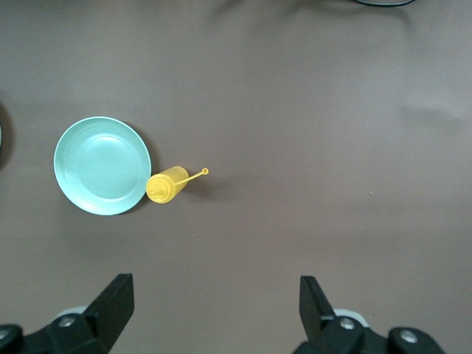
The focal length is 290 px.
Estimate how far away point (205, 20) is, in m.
0.549
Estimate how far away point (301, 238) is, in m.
0.604
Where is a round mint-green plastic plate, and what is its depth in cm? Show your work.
Location: (102, 160)
Opposite edges: (88, 211), (115, 120)
Span in the image = sqrt((115 - 88)**2 + (211 - 120)**2) = 95 px
True span ~ 19.6 cm
Distance from the camera = focal length * true span / span in the image = 290 * 19.6 / 95 = 59.8 cm
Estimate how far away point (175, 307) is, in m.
0.633
